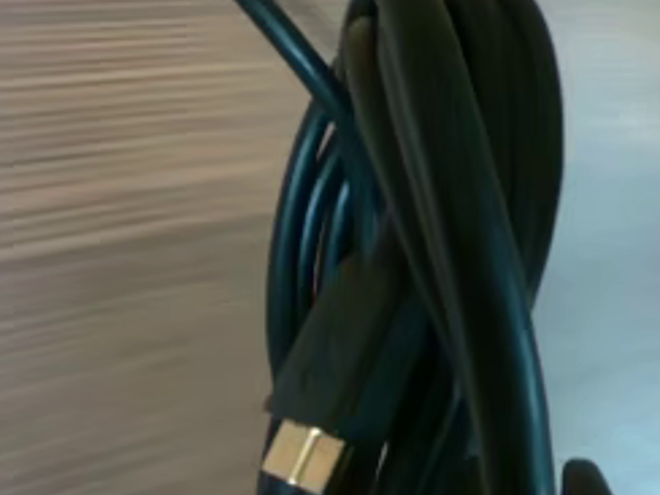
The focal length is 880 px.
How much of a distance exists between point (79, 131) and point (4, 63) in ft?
0.069

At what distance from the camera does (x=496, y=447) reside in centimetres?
7.3

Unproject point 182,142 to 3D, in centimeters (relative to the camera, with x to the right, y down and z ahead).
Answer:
(-3.5, -2.6, 22.8)

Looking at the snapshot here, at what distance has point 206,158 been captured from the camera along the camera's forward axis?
0.231m

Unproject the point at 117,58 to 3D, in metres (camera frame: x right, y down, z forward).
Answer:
(-0.048, -0.045, 0.220)

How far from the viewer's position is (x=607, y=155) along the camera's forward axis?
0.276 meters

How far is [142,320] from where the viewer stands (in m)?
0.232

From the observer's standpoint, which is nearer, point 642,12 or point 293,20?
point 293,20

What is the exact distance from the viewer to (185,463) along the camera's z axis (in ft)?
0.795

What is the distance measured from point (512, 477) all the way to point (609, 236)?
0.224 metres

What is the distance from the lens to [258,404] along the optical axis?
0.247m

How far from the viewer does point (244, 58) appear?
23.0 cm

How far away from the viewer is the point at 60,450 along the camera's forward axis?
0.231m

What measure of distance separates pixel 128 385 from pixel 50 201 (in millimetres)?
49

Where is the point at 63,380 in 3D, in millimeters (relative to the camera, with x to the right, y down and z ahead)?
(-60, 31, 228)

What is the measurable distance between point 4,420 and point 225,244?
63mm

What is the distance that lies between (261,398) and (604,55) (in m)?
0.148

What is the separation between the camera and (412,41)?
0.079m

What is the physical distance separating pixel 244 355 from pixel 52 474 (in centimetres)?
5.1
